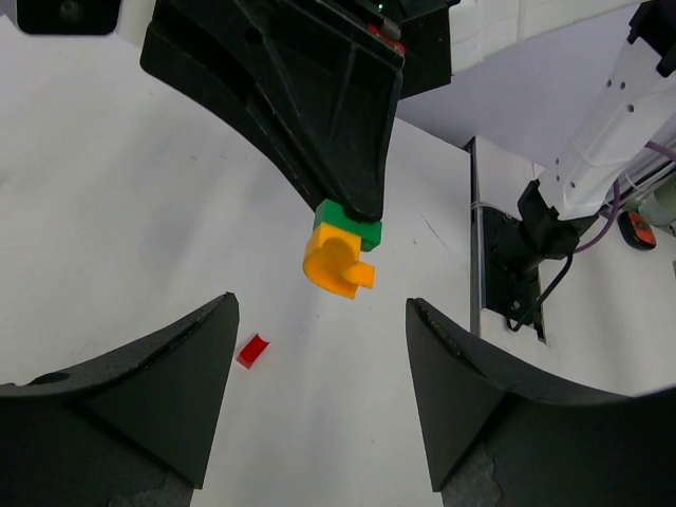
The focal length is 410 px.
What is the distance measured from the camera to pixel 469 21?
256 mm

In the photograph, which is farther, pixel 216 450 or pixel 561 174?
pixel 561 174

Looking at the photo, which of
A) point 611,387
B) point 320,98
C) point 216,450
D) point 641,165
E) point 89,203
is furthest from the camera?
point 641,165

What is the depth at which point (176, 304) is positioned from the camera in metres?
0.402

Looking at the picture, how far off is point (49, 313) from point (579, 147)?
536 millimetres

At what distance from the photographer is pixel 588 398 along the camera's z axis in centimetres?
6.3

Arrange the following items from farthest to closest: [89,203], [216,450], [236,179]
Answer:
[236,179] > [89,203] > [216,450]

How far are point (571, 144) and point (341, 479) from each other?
0.414 metres

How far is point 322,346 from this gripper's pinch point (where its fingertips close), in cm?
29.6

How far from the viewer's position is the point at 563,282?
2.171ft

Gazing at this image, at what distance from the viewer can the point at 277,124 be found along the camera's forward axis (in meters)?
0.159

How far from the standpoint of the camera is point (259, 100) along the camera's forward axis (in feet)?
0.538

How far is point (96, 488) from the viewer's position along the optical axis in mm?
69

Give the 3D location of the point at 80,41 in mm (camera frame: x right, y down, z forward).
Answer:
(-344, -288, 549)

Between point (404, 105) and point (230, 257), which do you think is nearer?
point (230, 257)

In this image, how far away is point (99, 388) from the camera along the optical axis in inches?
2.68

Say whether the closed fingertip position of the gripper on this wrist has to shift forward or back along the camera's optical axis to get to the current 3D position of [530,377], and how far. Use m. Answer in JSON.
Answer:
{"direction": "back", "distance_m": 0.070}

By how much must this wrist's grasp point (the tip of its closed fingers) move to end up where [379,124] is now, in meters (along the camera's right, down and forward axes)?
(0.024, -0.073, 0.023)

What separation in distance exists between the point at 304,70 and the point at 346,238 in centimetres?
7.7

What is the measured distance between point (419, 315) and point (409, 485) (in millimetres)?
330

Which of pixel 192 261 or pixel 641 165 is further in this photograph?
pixel 641 165

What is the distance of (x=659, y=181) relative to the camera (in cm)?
72.8

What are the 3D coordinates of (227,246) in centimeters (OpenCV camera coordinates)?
(-12.1, -1.1, 45.9)

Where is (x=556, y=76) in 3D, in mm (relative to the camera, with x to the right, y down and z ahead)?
(364, -298, 678)

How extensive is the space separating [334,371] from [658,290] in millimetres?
680

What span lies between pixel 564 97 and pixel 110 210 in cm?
72.1

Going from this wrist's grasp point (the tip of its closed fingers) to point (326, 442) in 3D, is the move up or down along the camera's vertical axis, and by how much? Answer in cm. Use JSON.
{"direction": "down", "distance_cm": 15.5}
